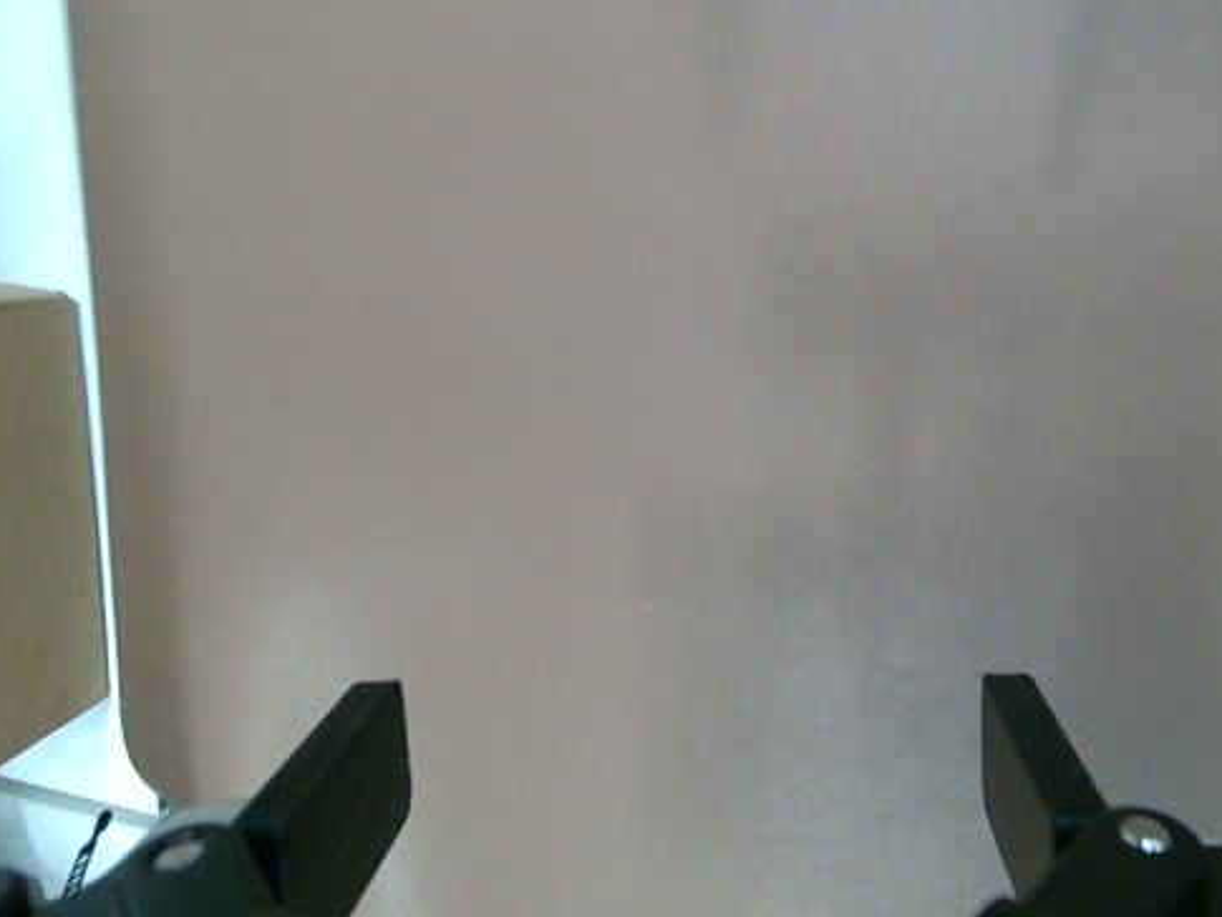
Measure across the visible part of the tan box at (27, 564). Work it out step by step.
True size ~ 16.0 cm
Edges: (27, 290), (27, 746)
Size in pixels = 746 - 290 = 456 px
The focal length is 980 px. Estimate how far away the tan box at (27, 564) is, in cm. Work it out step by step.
Depth = focal length * true size / size in pixels = 980 * 16.0 / 456 = 34.4 cm
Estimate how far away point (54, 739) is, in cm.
38.0
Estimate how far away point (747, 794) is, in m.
0.321
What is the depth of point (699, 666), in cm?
31.6
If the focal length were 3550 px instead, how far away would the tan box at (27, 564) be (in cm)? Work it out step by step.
Depth = focal length * true size / size in pixels = 3550 * 16.0 / 456 = 124.6 cm
